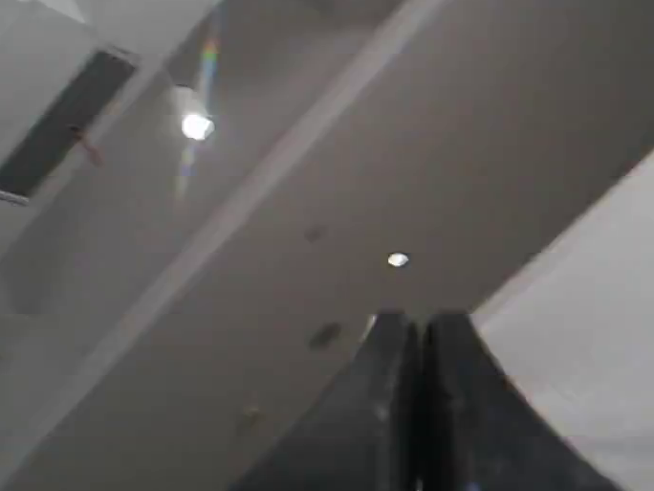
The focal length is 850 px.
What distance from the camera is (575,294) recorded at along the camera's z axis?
62.78 inches

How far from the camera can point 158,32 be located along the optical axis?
3.10 metres

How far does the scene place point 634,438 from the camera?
4.778ft

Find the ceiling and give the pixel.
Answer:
(277,80)

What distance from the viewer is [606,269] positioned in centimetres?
154.7

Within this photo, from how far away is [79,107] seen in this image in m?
3.28

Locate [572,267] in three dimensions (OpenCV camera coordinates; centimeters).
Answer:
(47.0, 4.3, 161.2)

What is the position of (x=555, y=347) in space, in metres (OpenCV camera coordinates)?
(0.437, 0.196, 1.617)

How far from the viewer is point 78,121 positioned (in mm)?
3331

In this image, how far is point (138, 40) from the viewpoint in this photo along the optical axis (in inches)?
122.16

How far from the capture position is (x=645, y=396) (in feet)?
4.78
